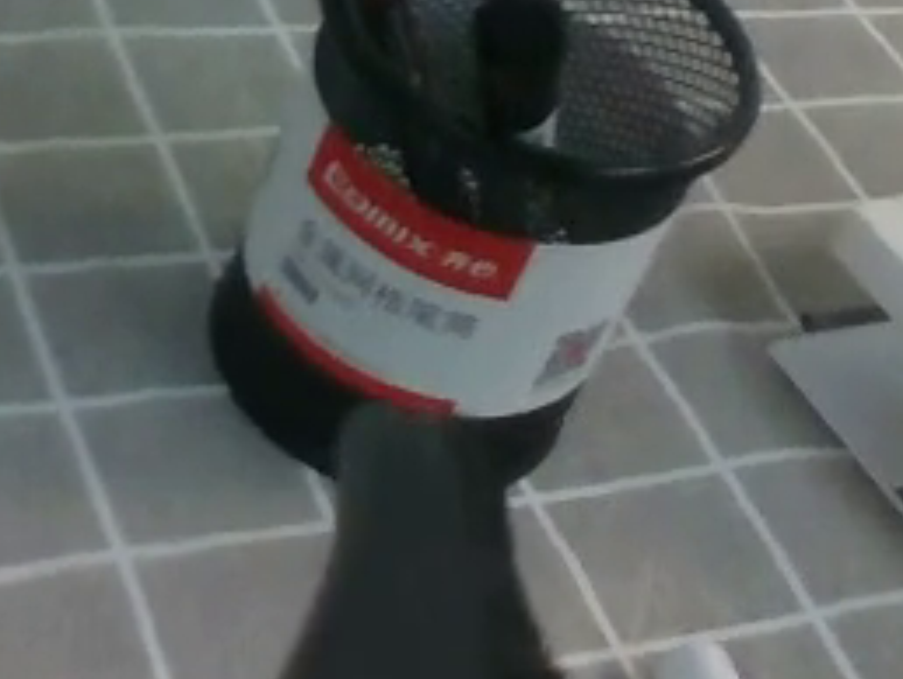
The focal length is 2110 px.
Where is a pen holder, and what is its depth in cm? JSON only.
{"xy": [505, 162], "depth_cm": 39.5}
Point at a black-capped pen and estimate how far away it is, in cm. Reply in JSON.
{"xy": [519, 50], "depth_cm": 40.1}
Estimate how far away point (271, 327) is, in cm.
44.4
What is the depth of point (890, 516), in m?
0.48
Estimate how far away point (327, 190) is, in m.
0.42
